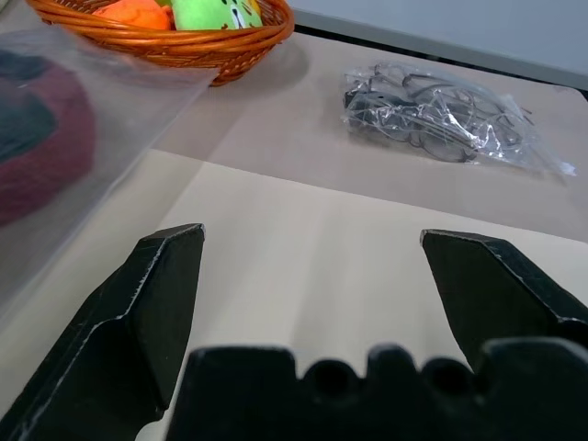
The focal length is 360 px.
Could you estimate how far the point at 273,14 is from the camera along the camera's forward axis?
44.1 cm

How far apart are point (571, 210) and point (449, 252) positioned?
1.021ft

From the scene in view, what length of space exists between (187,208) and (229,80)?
0.202 meters

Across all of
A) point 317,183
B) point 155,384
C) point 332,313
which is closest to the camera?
point 155,384

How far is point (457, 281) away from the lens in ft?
0.281

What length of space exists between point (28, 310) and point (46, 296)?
0.035 feet

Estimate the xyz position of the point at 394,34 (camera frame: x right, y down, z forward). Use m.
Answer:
(0.199, -0.355, 0.688)

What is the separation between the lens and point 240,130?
0.348m

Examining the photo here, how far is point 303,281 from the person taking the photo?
230 mm

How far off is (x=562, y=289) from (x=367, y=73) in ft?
1.290

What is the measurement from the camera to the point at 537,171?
35.4cm

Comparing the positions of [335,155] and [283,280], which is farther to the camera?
[335,155]

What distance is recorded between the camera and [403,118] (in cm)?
34.1

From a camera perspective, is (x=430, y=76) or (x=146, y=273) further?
(x=430, y=76)

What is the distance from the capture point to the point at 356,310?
0.714 feet

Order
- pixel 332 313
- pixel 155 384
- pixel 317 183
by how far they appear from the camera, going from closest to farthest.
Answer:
pixel 155 384 < pixel 332 313 < pixel 317 183

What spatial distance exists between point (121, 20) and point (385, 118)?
0.881ft

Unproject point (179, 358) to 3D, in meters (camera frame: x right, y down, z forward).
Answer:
(-0.023, 0.029, 0.076)

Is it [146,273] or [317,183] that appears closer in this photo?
[146,273]

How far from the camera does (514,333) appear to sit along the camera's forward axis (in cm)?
6.6

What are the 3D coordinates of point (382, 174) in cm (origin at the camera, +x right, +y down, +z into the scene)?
(8.4, -4.2, 32.9)

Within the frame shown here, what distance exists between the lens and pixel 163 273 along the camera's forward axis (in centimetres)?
6.9
